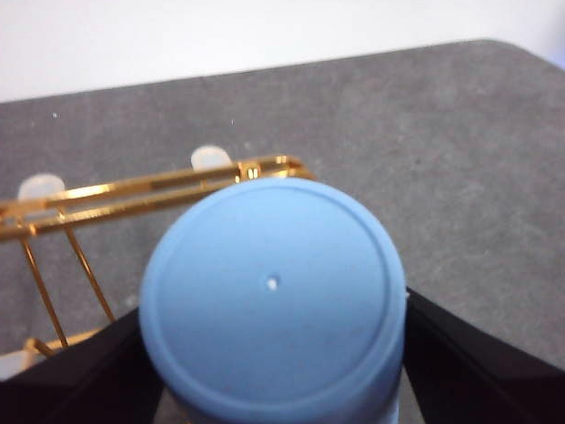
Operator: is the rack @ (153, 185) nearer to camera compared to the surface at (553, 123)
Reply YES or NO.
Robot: YES
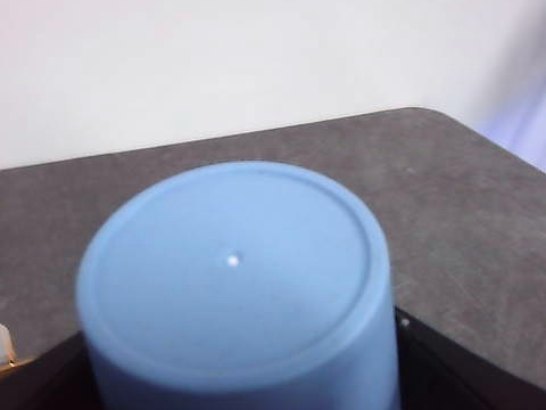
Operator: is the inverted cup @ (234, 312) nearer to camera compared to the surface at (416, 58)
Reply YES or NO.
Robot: YES
